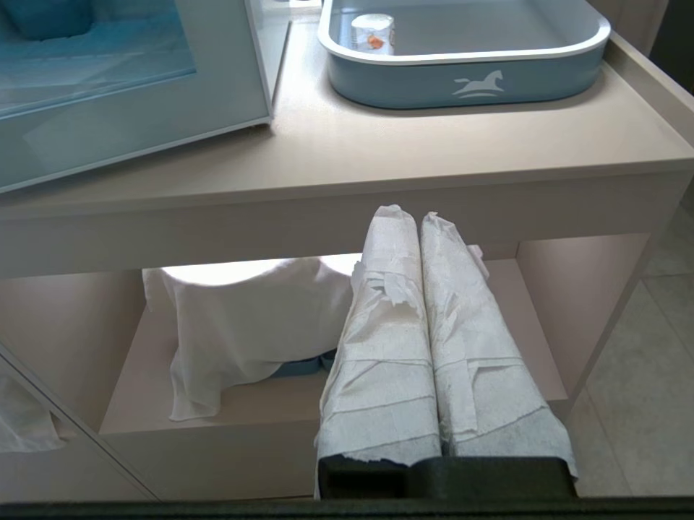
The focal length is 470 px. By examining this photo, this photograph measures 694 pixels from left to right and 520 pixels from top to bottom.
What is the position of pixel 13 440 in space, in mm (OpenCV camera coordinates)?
(-558, 303, 821)

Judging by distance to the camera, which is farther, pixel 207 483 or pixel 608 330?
pixel 207 483

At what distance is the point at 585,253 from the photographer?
67.5 cm

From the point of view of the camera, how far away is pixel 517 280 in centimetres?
97.1

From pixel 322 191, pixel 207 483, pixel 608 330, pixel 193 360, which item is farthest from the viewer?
pixel 207 483

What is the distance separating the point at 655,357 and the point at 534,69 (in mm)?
1100

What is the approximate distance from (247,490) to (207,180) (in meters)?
0.80

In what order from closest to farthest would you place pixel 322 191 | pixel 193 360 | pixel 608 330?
pixel 322 191 < pixel 608 330 < pixel 193 360

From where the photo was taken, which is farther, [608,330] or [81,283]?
[81,283]

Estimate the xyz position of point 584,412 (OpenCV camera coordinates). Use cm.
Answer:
(60.5, 38.8, 116.0)

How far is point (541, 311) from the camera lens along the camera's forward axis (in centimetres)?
87.0

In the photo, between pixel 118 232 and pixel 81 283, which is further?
pixel 81 283

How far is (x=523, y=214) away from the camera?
0.48 m

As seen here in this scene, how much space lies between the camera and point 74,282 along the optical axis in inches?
31.02

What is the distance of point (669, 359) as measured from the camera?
1237mm

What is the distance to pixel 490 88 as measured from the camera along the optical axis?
510mm

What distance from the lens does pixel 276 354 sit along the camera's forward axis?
2.603 feet

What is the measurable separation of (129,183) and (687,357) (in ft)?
4.68

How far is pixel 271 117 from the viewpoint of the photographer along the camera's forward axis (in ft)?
1.66

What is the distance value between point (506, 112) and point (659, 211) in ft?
0.64

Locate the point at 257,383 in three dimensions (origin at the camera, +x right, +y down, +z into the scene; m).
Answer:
(-0.158, 0.219, 0.849)

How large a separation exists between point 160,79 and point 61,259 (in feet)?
0.71

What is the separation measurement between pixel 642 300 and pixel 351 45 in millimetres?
1244
